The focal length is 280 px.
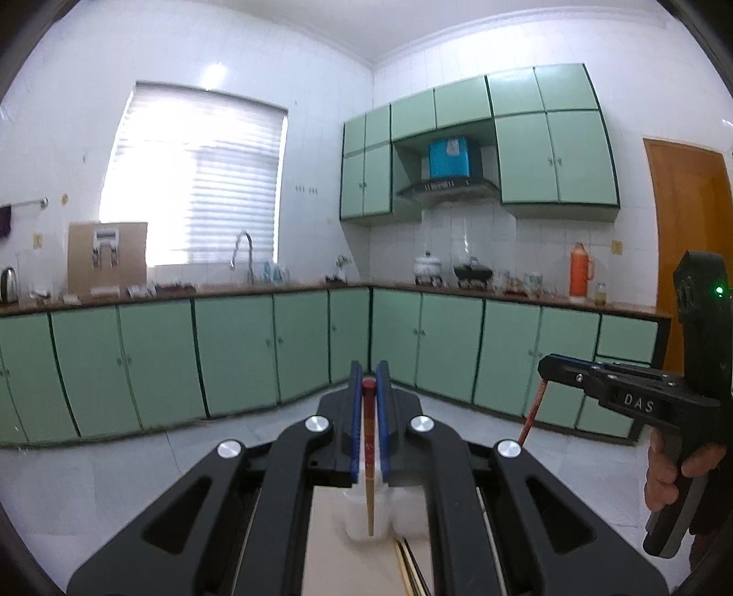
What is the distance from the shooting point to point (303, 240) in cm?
239.6

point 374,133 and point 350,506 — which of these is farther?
point 374,133

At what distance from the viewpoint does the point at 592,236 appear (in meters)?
1.50

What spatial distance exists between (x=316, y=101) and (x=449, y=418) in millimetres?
2969

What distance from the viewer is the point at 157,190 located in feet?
4.71

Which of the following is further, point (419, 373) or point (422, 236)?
point (422, 236)

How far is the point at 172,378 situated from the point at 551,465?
204.6 centimetres

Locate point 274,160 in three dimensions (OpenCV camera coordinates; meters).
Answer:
(-0.796, -1.185, 2.081)

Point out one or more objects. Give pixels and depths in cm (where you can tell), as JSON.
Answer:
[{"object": "white holder cup", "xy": [355, 515], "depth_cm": 31.0}, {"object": "pale table", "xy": [330, 559]}, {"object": "orange flask", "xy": [581, 271], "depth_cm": 128.7}, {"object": "tap", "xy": [250, 258], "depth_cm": 193.9}, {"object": "red-topped wooden chopstick", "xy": [369, 458]}, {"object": "wooden door", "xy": [687, 239]}]

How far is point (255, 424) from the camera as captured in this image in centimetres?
146.5

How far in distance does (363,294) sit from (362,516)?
194.8cm

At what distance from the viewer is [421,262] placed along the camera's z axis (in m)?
2.14

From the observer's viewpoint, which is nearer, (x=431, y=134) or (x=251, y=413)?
(x=251, y=413)

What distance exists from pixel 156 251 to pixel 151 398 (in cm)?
98.9

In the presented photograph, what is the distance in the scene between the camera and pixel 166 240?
1.55 metres

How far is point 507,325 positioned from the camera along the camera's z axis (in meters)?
1.52

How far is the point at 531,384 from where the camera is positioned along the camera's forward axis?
4.667 ft

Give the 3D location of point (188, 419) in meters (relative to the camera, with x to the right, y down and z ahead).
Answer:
(-1.040, 0.680, 1.279)
